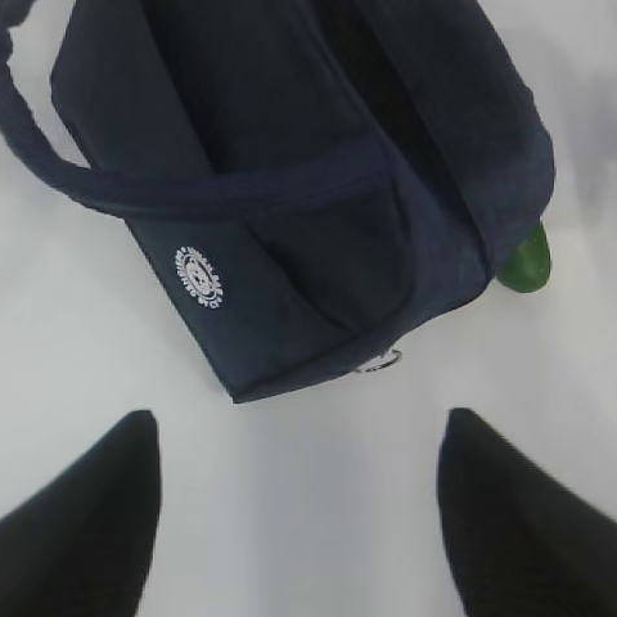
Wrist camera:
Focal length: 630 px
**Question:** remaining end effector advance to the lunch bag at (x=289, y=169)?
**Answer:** 9.4cm

